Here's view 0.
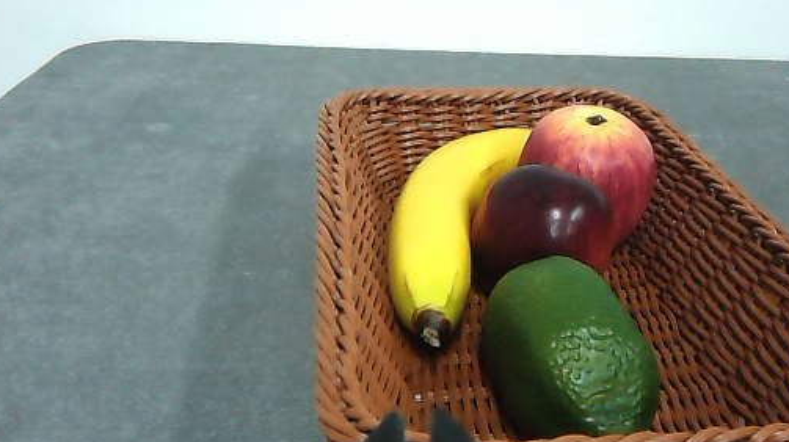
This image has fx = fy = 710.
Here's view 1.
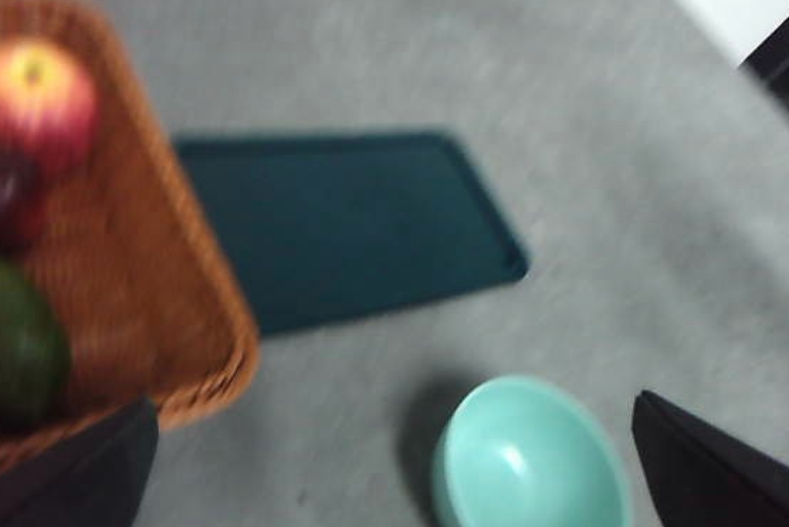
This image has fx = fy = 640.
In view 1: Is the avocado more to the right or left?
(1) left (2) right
1
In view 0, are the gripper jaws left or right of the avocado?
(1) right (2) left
2
